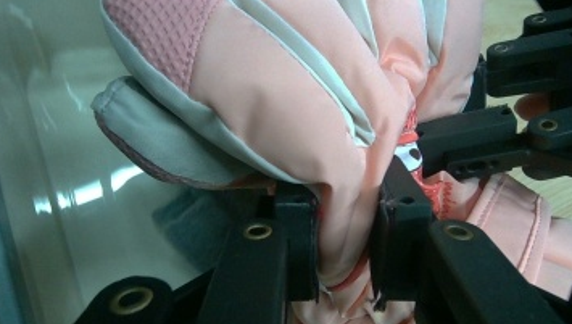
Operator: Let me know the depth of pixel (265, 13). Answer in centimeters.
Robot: 7.4 cm
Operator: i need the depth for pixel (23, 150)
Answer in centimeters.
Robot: 16.7 cm
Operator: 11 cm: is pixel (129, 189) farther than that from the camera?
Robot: yes
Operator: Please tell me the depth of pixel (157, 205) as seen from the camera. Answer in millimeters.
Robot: 187 mm
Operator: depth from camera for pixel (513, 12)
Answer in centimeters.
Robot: 49.2 cm
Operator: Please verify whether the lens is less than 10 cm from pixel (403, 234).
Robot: yes
